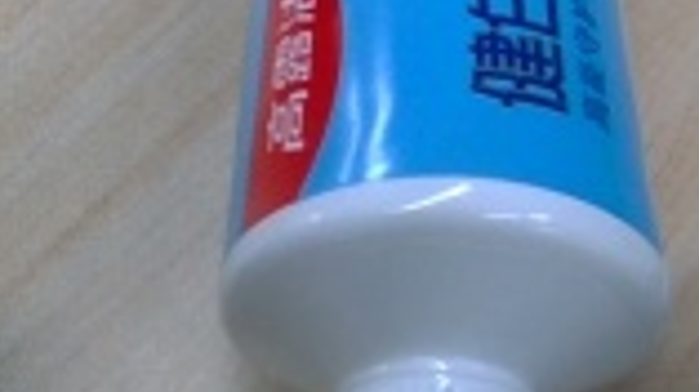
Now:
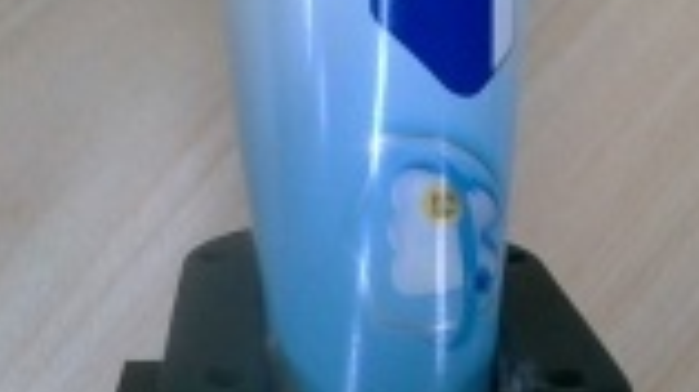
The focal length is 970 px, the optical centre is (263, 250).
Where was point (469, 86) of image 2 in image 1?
moved
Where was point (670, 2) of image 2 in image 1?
out of view
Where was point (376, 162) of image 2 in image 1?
out of view
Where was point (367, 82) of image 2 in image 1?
out of view
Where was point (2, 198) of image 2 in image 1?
out of view
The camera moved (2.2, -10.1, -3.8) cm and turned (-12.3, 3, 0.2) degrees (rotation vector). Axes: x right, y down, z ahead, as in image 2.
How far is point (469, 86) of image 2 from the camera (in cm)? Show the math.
In image 1: it moved, so can't triangulate
Depth by eye ≈ 8.3 cm
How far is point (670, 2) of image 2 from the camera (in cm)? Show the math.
In image 1: out of view, so can't triangulate
Depth by eye ≈ 18.6 cm
